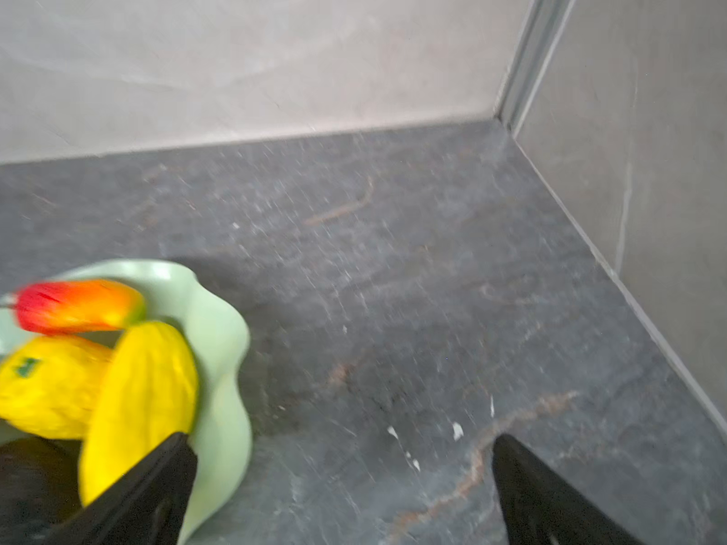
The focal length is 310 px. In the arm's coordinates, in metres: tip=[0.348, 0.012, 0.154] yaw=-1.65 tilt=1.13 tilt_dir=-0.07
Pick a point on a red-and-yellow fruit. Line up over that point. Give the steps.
Red-and-yellow fruit: at (72, 305)
Going straight down, the gripper lands at: (351, 490)
Error right in the image ≈ -0.182 m
Error up in the image ≈ 0.093 m
Image right, in the arm's axes = (cos(yaw), sin(yaw)) = (cos(-1.65), sin(-1.65)) = (-0.079, -0.997)
Image up, in the arm's axes = (-sin(yaw), cos(yaw)) = (0.997, -0.079)
Move = error right · image right + error up · image up = -0.182 · (-0.079, -0.997) + 0.093 · (0.997, -0.079) = (0.107, 0.174) m
New position = tip + move = (0.348, 0.012) + (0.107, 0.174) = (0.455, 0.186) m
Length of the move = √(0.107² + 0.174²) = 0.204 m
Lined up before moving (within 0.02 m)? 0.204 ≥ 0.02, so no
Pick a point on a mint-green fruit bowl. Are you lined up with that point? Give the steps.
Mint-green fruit bowl: at (181, 303)
Going straight down, the gripper lands at: (351, 490)
Error right in the image ≈ -0.130 m
Error up in the image ≈ 0.112 m
Image right, in the arm's axes = (cos(yaw), sin(yaw)) = (cos(-1.65), sin(-1.65)) = (-0.079, -0.997)
Image up, in the arm's axes = (-sin(yaw), cos(yaw)) = (0.997, -0.079)
Move = error right · image right + error up · image up = -0.130 · (-0.079, -0.997) + 0.112 · (0.997, -0.079) = (0.122, 0.121) m
New position = tip + move = (0.348, 0.012) + (0.122, 0.121) = (0.470, 0.133) m
Length of the move = √(0.122² + 0.121²) = 0.172 m
Lined up (within 0.02 m)? 0.172 ≥ 0.02, so no
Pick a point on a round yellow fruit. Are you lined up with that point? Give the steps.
Round yellow fruit: at (44, 384)
Going straight down, the gripper lands at: (351, 490)
Error right in the image ≈ -0.186 m
Error up in the image ≈ 0.048 m
Image right, in the arm's axes = (cos(yaw), sin(yaw)) = (cos(-1.65), sin(-1.65)) = (-0.079, -0.997)
Image up, in the arm's axes = (-sin(yaw), cos(yaw)) = (0.997, -0.079)
Move = error right · image right + error up · image up = -0.186 · (-0.079, -0.997) + 0.048 · (0.997, -0.079) = (0.063, 0.182) m
New position = tip + move = (0.348, 0.012) + (0.063, 0.182) = (0.411, 0.194) m
Length of the move = √(0.063² + 0.182²) = 0.193 m
Lined up (within 0.02 m)? 0.193 ≥ 0.02, so no
